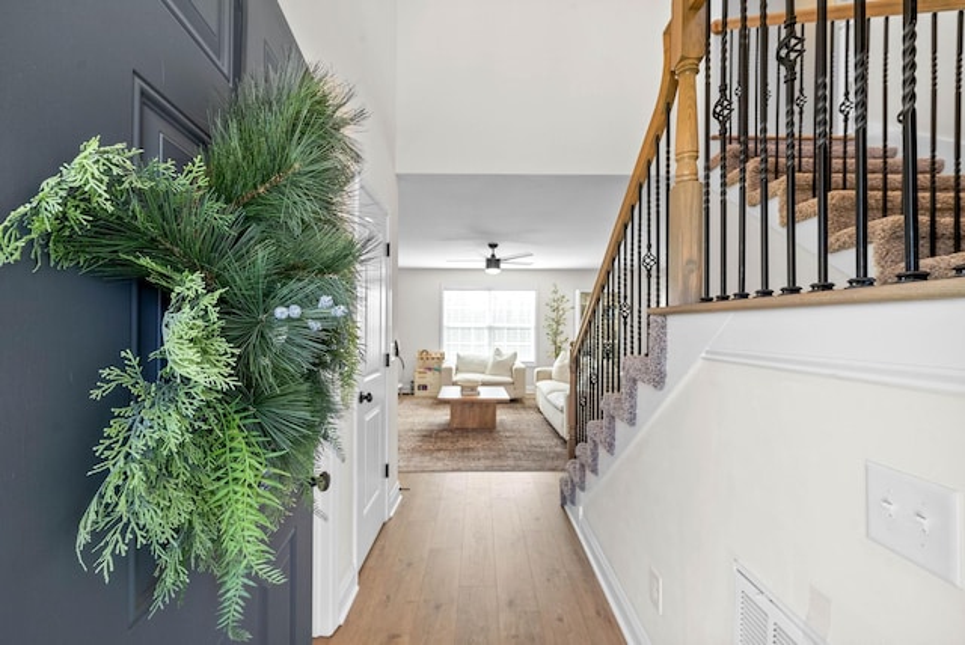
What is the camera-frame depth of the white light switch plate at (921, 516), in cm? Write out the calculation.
Edges: (868, 462), (964, 584)
Physical size parallel to the image plane ≈ 23.8 cm
Size in pixels = sqrt((964 - 868)^2 + (584 - 462)^2) = 155 px
Focal length ≈ 460 px
Distance = focal length * physical size / size in pixels = 460 * 23.8 / 155 = 70.6 cm
